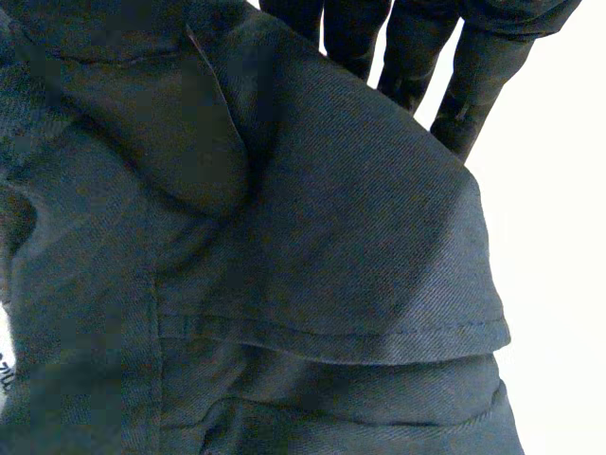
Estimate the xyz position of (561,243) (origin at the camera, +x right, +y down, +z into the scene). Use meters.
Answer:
(0.402, 0.029, 0.569)

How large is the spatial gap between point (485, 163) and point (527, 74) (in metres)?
0.142

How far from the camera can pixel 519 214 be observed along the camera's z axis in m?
0.585

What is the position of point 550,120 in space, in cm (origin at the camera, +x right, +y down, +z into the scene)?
(37.6, -15.5, 55.5)

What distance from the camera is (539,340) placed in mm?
596

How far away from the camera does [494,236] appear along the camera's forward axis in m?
0.603

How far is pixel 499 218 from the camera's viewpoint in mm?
596

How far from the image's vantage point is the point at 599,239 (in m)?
0.550

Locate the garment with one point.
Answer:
(284, 237)

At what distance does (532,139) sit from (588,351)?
33.8cm

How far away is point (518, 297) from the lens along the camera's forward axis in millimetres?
600

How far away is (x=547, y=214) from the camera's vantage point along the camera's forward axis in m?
0.571

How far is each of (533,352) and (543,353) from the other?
1.3cm

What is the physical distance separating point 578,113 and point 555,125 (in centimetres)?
3.2

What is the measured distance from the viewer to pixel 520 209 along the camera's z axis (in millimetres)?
583
